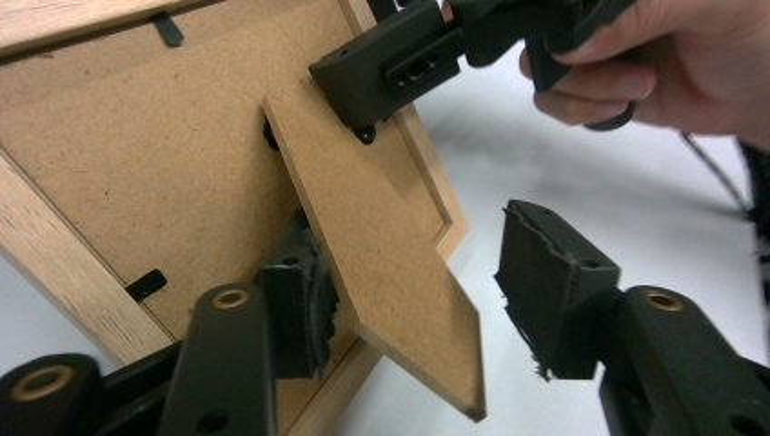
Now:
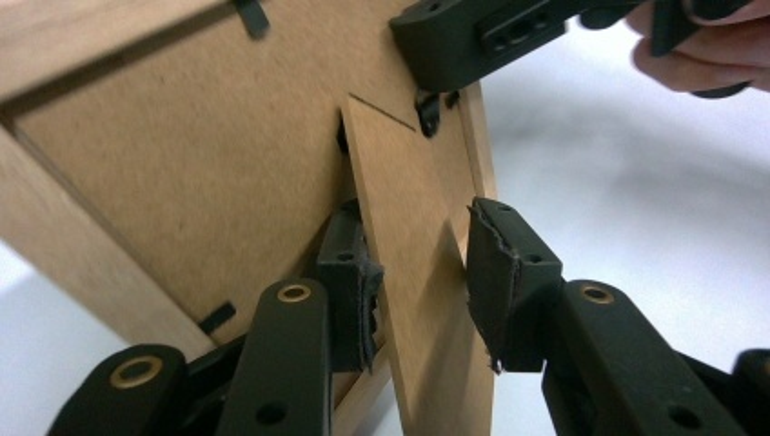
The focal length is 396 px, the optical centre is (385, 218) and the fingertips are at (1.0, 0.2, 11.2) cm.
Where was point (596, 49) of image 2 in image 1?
[508, 77]
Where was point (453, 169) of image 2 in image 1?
[402, 177]
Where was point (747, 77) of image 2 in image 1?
[621, 109]
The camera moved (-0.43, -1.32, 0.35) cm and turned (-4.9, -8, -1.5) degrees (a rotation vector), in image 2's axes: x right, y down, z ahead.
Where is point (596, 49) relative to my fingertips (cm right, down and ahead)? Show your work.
Same point in image 1: (508, 77)
Lens distortion: small
With the camera's turn undone = (508, 77) rotated by (4.9, 8, 1.5) degrees = (582, 32)
Parallax in y = 32 − 49 = -17 px
Pixels from centre = 32 − 218 = -186 px
Depth = (focal length × move down − pixels from centre × move ahead) ÷ parallax = (396 × (-1.32) − (-186) × 0.35) ÷ (-17) = (-522.72 − (-65.1)) ÷ (-17) = -457.62 ÷ (-17) = 26.9 cm
Right of the camera ≈ 14.5 cm
Down from the camera ≈ -11.6 cm
From the fingertips = (right, down, depth) − fingertips = (14.5, -11.6, 26.9) − (1.0, 0.2, 11.2) = (13.5, -11.8, 15.7) cm
Between the fingers? no
